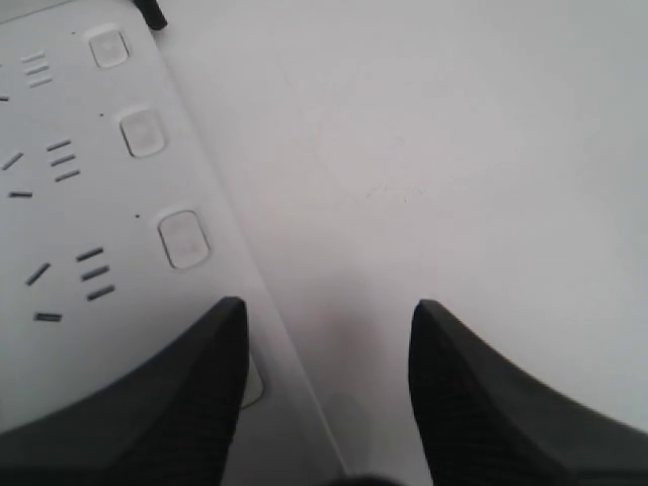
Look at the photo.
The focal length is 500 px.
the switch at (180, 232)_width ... 11 mm
